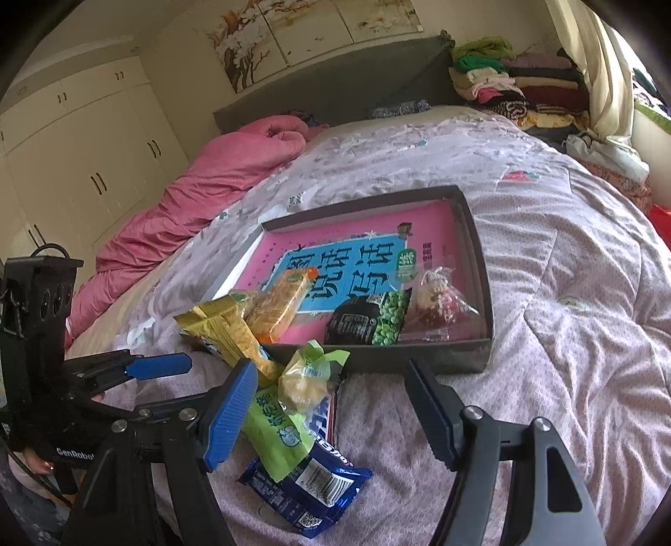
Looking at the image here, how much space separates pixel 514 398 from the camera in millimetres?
122

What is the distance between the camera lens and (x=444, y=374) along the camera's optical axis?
15.8 cm

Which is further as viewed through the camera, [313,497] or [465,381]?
[465,381]

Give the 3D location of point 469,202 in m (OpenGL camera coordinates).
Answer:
(0.181, 0.120, -0.291)

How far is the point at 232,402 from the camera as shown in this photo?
0.079 meters

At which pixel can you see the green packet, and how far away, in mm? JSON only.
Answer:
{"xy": [279, 429], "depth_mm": 134}

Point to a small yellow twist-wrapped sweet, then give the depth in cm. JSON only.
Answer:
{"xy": [300, 385], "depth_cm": 15.2}

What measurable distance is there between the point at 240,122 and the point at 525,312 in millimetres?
2520

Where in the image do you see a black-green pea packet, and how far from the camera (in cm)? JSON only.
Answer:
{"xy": [368, 322], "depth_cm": 17.7}

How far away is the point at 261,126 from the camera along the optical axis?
993 millimetres

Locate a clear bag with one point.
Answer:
[436,301]

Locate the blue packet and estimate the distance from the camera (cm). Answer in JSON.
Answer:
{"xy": [310, 490], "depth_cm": 11.7}

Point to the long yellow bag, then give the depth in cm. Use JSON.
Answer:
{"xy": [228, 333], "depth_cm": 13.9}

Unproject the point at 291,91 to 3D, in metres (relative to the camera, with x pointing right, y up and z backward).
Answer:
(-0.340, 1.656, -1.618)

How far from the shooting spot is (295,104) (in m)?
1.672

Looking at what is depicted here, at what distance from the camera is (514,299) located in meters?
0.175

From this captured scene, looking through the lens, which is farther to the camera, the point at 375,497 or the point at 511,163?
the point at 511,163

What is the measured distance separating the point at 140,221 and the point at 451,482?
3.150ft

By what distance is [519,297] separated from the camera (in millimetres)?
176

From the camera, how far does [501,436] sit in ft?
0.206

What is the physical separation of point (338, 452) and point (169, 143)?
318.0 cm

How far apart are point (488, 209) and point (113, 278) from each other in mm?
949

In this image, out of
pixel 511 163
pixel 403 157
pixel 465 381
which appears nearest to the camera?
pixel 465 381
